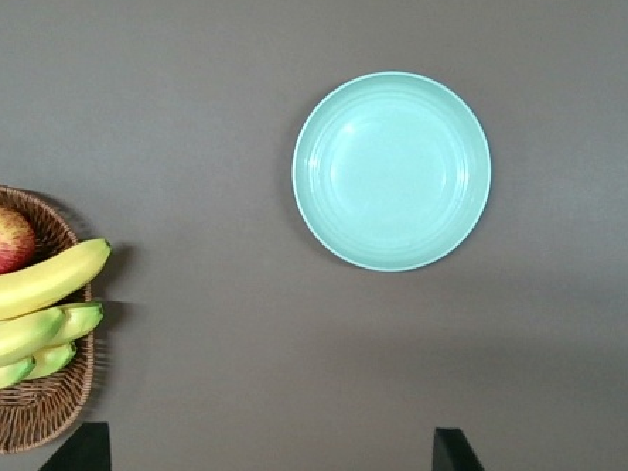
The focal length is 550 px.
[request] If I'm looking through this camera, how far away is the spot at [294, 290] in inches? Round it. Answer in JSON.
[reply] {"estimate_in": 23}
[request] How far off is the spot at [553, 463] from whoever took this picture in inches? Round it. Answer in JSON.
[reply] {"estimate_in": 23}
[request] How much distance separates the camera from the spot at [195, 70] in inches? Round it. Answer in JSON.
[reply] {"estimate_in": 22}
[request] Tell me the distance from the viewpoint to the spot at [386, 102]. In inches, please. Round it. Answer in JSON.
[reply] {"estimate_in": 22}
[request] how about the spot at [324, 323], is it farther than 30 in from the camera
Answer in JSON.
[reply] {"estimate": false}
[request] how far apart the spot at [195, 70] and the spot at [386, 102]
In inches, please. Round it. Answer in JSON.
[reply] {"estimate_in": 8}
